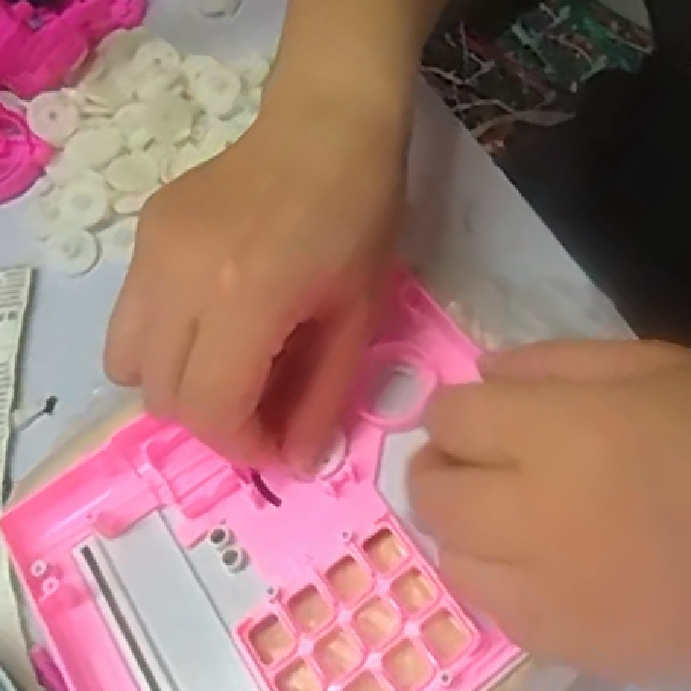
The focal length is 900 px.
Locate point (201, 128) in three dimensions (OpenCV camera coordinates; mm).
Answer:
(-69, -104, 420)

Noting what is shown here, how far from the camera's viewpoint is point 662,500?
0.726 feet

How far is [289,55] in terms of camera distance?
0.316 meters

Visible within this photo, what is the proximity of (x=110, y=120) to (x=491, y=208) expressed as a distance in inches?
7.36

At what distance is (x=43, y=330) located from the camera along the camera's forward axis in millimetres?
390

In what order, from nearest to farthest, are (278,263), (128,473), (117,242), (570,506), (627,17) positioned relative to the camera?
(570,506)
(278,263)
(128,473)
(117,242)
(627,17)

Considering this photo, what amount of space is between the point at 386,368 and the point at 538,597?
0.113m

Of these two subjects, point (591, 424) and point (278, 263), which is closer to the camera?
point (591, 424)

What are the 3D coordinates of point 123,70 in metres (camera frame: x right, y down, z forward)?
(-0.112, -0.139, 0.442)

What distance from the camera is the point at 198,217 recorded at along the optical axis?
0.274m

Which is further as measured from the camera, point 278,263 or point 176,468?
point 176,468

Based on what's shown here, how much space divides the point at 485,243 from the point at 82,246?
0.180m

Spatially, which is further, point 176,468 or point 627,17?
point 627,17

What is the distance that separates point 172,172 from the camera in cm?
41.4

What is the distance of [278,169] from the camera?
277 millimetres

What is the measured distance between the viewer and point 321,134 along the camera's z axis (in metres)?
0.281

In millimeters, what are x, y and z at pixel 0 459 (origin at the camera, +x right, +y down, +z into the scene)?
(-134, 42, 365)

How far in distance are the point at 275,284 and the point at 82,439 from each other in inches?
4.29

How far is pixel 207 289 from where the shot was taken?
0.264 meters

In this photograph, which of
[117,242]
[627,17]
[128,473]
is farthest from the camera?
[627,17]

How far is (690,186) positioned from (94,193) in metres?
0.288

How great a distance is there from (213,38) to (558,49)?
0.539m

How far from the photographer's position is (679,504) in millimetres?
221
